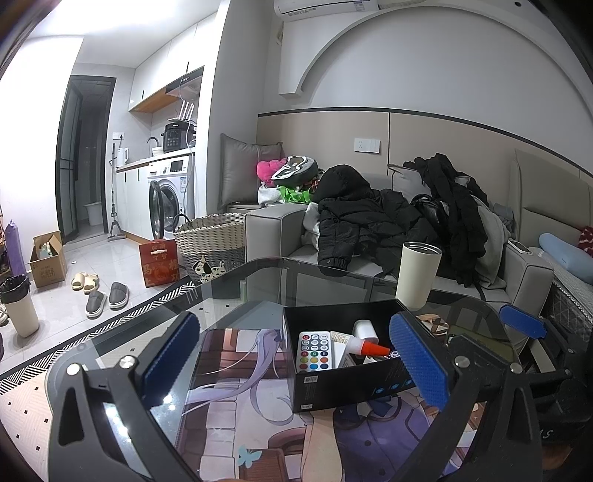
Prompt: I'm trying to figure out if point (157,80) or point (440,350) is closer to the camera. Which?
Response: Point (440,350)

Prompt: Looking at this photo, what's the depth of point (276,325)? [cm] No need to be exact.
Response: 37cm

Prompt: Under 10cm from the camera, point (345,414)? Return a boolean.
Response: False

